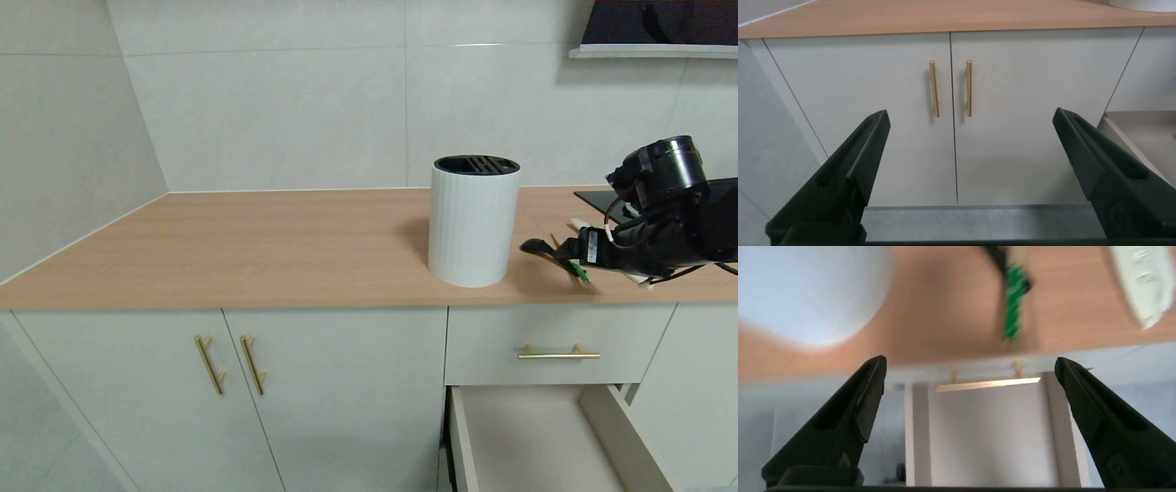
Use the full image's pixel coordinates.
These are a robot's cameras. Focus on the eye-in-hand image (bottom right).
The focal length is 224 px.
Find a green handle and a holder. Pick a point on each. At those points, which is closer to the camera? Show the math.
Green handle: at (1013, 307), depth: about 20.5 cm
Holder: at (813, 293), depth: about 17.5 cm
Comparison: 17.5 < 20.5
Closer: holder
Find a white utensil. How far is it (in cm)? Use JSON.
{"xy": [1142, 277], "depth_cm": 19.0}
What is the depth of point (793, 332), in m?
0.194
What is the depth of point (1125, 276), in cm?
19.0
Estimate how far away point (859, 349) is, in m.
0.227
